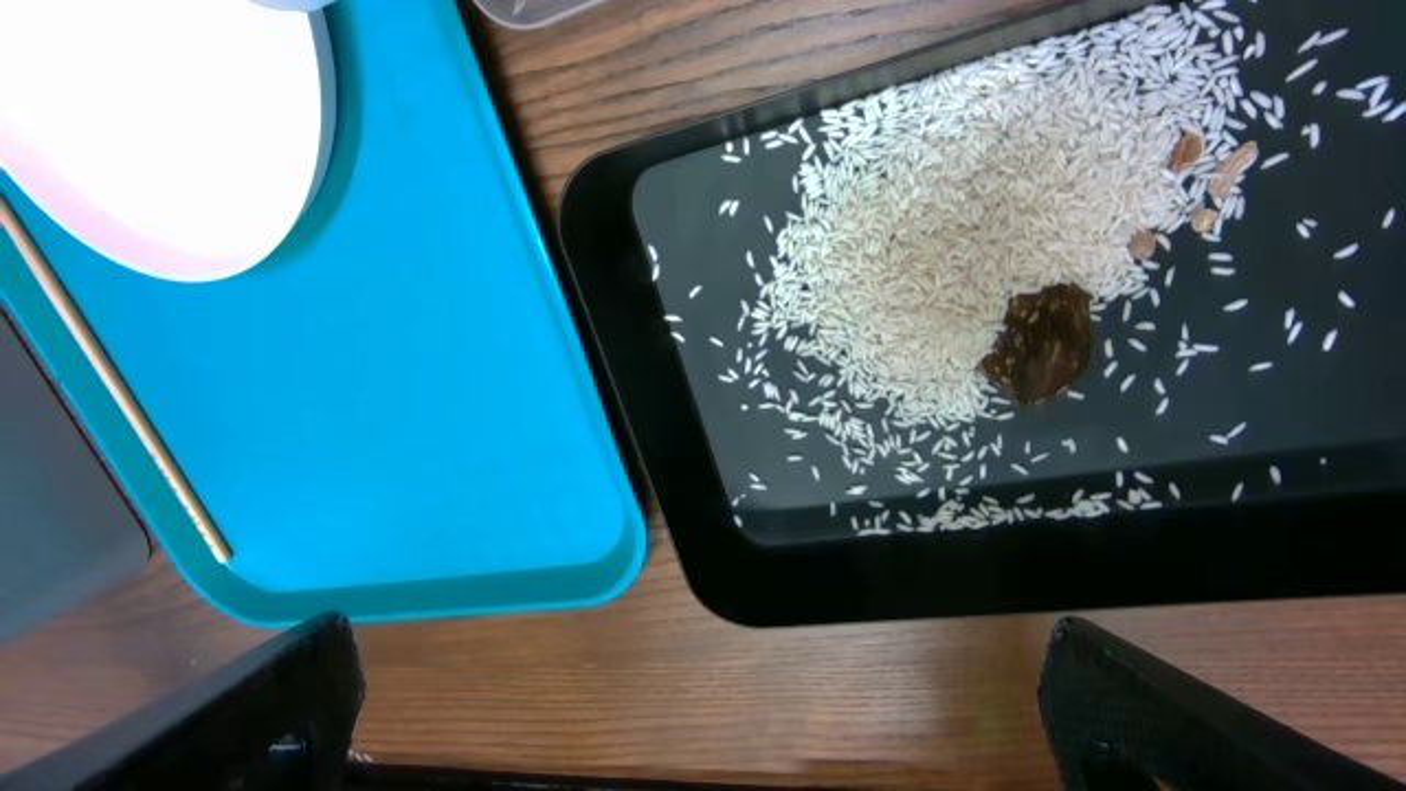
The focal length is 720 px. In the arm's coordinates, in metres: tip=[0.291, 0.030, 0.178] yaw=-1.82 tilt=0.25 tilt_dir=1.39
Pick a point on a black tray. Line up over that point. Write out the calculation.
Black tray: pixel (1310, 539)
Going straight down, the gripper lands at: (825, 278)
Offset right in the picture ≈ 0.168 m
Offset up in the picture ≈ -0.072 m
Picture right, in the arm's axes = (cos(yaw), sin(yaw)) = (cos(-1.82), sin(-1.82)) = (-0.247, -0.969)
Picture up, in the arm's axes = (-sin(yaw), cos(yaw)) = (0.969, -0.247)
Move = offset right × picture right + offset up × picture up = 0.168 × (-0.247, -0.969) + (-0.072) × (0.969, -0.247) = (-0.111, -0.145) m
New position = tip + move = (0.291, 0.030) + (-0.111, -0.145) = (0.180, -0.115) m
Length of the move = √((-0.111)² + (-0.145)²) = 0.183 m
Lined up to begin with (within 0.02 m)? 0.183 ≥ 0.02, so no
